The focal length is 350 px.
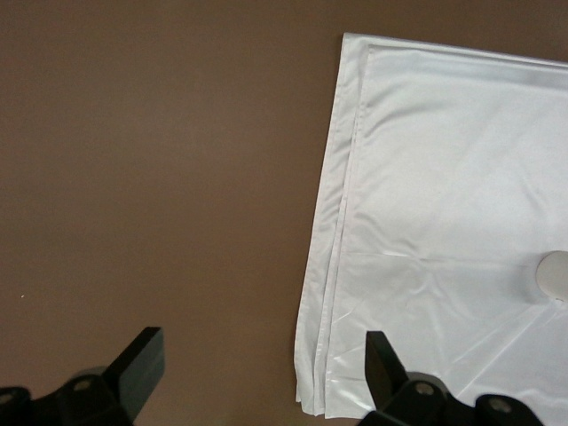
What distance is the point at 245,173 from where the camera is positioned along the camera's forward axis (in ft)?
1.988

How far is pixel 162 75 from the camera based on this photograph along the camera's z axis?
1.918 feet

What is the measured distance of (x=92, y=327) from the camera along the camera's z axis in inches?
25.44

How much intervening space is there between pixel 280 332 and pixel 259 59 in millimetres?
489

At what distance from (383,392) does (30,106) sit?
0.718m

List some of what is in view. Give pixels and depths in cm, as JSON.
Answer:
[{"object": "mug", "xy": [552, 277], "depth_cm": 61.0}]

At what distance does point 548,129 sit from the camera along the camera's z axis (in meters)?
0.590

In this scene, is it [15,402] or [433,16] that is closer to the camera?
[15,402]

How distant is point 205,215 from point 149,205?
10.2 centimetres

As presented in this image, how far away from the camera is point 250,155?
602mm

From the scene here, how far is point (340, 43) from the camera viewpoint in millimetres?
575

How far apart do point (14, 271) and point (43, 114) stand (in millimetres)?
292

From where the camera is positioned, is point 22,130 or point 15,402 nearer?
point 15,402

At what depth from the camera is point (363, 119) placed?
23.24 inches

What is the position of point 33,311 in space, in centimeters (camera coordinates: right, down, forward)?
(-47.8, 18.0, 64.3)

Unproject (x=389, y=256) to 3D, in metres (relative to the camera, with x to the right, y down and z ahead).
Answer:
(0.185, 0.071, 0.622)

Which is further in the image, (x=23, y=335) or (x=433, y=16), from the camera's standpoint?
(x=23, y=335)

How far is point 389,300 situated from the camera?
0.634m
